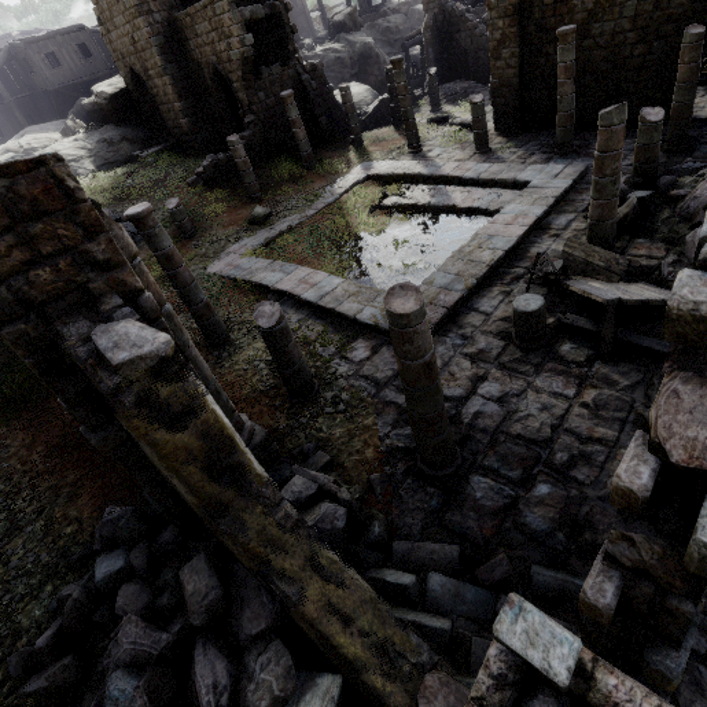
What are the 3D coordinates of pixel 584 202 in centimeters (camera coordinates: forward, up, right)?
(1263, 446, 681)

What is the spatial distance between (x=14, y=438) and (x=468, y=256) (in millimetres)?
11613

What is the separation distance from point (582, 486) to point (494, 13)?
731 inches

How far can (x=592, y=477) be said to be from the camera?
6.45 m

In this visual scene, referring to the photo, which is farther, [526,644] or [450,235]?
[450,235]

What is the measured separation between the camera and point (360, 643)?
4.60m

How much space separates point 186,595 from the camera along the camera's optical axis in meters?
5.50

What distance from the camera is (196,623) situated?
17.2 feet

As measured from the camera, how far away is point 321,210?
56.6 feet

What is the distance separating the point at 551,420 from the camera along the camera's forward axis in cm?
738

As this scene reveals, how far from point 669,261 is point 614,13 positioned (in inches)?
448

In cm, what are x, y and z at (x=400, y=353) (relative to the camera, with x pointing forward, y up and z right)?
(560, 1, 61)

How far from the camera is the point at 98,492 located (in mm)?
8363

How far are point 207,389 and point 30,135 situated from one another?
30.3m

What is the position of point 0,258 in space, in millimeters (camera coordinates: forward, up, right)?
(3870, 839, -3089)

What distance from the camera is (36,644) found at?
5966 millimetres

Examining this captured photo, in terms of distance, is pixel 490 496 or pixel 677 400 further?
pixel 490 496

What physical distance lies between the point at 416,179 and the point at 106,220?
14684 mm

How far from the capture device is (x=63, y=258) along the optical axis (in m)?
4.21

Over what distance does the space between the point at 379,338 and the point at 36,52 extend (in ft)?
117

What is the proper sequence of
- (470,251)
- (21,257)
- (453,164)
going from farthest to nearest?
(453,164) > (470,251) > (21,257)

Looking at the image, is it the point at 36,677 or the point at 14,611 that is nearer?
the point at 36,677

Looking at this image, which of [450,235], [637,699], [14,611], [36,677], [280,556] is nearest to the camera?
[637,699]
